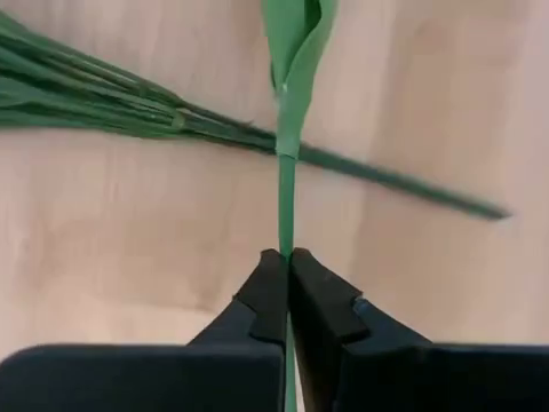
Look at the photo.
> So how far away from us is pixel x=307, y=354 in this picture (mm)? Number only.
84
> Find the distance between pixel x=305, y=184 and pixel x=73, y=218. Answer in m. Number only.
0.087
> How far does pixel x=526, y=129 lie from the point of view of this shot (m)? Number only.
0.147
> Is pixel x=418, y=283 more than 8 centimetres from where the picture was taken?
Yes.
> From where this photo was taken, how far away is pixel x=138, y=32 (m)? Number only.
0.130
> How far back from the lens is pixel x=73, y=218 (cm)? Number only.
13.3
